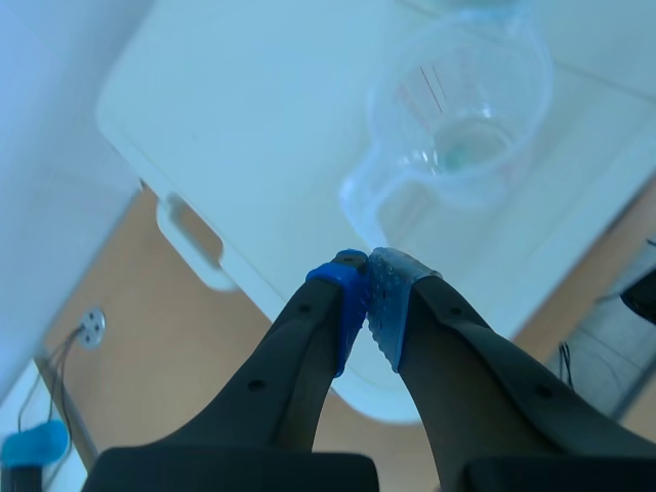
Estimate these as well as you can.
Measured from the camera, point (17, 255) is 0.678 metres away.
Measured from the camera, point (33, 284) is 0.724 metres away.
Measured from the camera, point (220, 329) is 0.618 metres away.
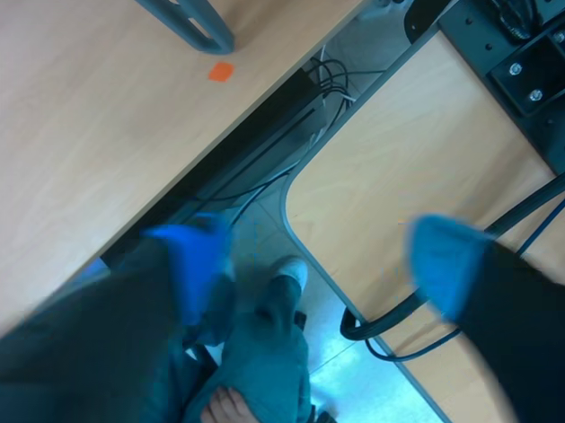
Measured from the camera, point (450, 367) is 0.366 metres away.
Measured from the camera, point (311, 303) is 1.148 metres away.
Measured from the camera, point (168, 251) is 0.103 metres away.
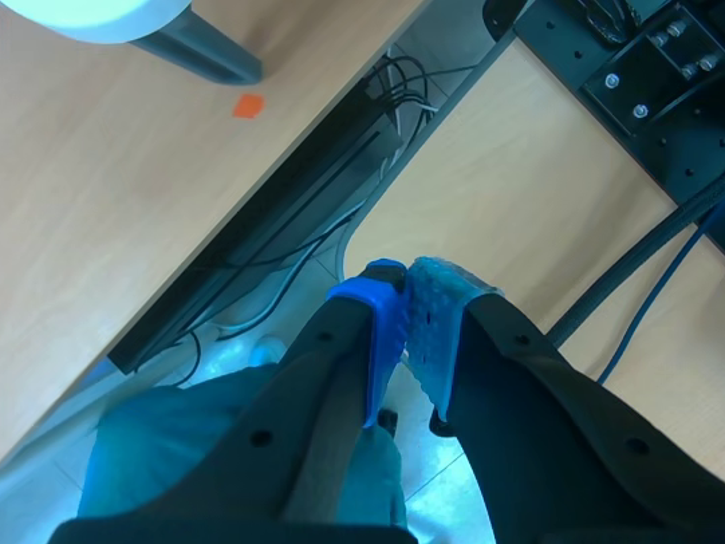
Measured from the camera, point (174, 465) is 0.754 metres away.
Measured from the camera, point (115, 149) is 0.458 metres away.
Measured from the camera, point (342, 73) is 0.425 metres away.
